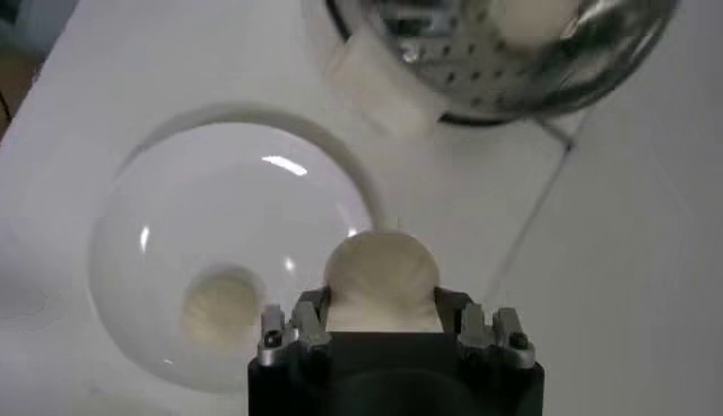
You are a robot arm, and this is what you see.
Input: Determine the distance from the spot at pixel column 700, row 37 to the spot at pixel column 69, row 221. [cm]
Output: 86.4cm
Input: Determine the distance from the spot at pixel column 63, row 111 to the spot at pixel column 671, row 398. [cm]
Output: 100.3cm
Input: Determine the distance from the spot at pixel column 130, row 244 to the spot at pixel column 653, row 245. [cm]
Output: 75.2cm
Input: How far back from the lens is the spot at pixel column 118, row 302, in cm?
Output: 40.5cm
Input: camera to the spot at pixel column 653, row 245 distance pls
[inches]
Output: 23.5in
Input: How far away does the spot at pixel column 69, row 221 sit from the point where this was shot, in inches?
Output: 15.3in
